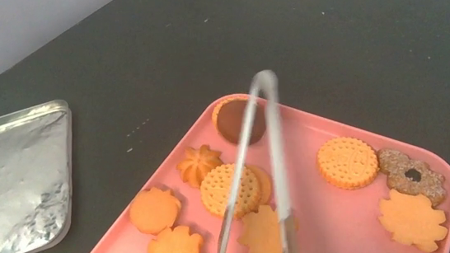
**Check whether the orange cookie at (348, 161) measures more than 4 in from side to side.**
no

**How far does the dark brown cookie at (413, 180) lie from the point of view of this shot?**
10.6 in

